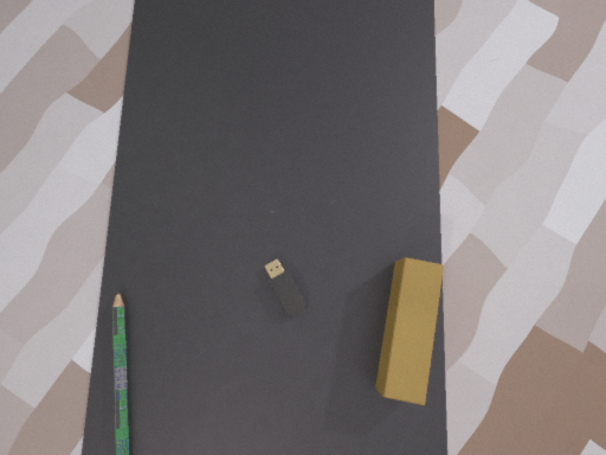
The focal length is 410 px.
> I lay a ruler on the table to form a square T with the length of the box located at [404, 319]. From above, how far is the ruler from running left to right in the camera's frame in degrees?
11
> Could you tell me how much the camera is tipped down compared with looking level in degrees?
80
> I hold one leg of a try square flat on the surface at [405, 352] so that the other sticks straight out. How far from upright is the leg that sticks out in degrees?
0
